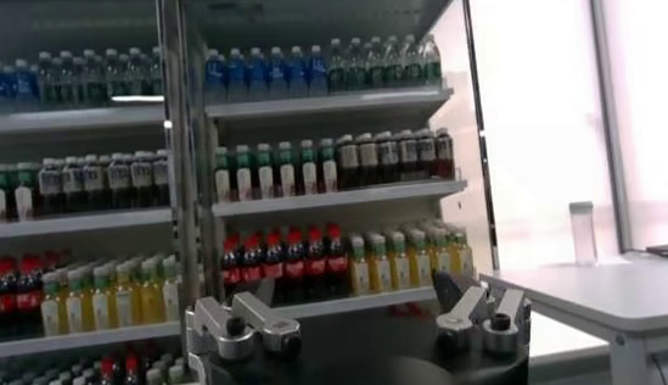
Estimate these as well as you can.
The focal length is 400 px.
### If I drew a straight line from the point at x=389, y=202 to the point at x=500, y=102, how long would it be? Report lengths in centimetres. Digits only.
83

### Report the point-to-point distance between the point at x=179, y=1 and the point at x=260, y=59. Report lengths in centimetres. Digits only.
31

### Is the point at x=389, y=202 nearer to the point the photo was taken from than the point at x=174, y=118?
no

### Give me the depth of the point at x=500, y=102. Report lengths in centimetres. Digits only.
200

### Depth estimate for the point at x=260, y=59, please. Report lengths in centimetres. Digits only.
143

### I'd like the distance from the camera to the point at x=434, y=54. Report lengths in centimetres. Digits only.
147

